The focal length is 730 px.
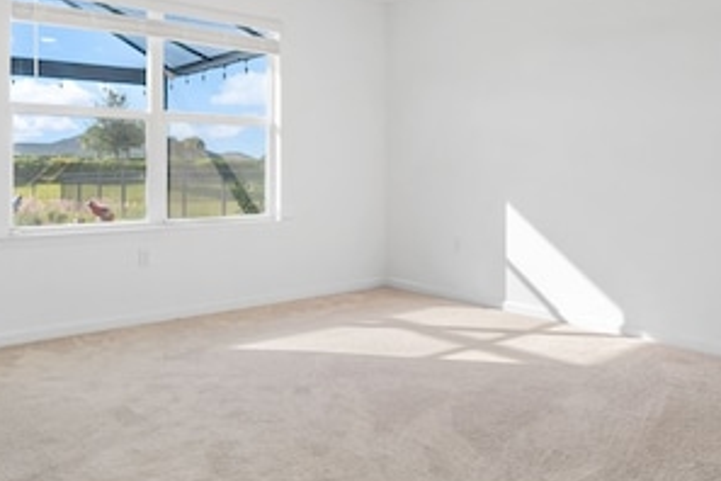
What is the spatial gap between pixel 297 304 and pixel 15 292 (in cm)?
184

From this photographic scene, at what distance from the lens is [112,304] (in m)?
4.87

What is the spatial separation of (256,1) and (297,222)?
5.51ft

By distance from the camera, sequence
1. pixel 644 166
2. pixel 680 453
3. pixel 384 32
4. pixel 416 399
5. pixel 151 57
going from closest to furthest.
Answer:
pixel 680 453 < pixel 416 399 < pixel 644 166 < pixel 151 57 < pixel 384 32

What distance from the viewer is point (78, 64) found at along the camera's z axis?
4.67 meters

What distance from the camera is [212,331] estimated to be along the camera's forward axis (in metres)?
4.70

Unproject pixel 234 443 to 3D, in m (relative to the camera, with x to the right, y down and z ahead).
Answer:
(-0.46, 0.75, 2.90)

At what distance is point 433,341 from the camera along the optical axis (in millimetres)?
4339

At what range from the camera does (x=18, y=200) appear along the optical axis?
15.0 ft

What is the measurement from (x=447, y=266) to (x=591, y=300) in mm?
1353

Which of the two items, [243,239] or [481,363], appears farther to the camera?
[243,239]

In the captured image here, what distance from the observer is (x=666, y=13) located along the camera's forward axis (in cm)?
395

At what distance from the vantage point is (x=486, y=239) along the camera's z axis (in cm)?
528

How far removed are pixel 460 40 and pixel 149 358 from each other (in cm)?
309

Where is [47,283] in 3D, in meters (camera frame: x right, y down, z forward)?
(-1.85, 0.23, 4.61)

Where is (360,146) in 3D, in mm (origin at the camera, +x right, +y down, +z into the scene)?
(19, -786, 5985)

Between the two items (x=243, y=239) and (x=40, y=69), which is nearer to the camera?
(x=40, y=69)

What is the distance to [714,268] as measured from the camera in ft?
12.7

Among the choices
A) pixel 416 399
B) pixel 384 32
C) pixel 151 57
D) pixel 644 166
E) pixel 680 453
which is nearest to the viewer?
pixel 680 453

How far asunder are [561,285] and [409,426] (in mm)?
2109

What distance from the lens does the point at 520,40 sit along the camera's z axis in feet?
16.0

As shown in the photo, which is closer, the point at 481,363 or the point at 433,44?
the point at 481,363

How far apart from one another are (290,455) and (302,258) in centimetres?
305
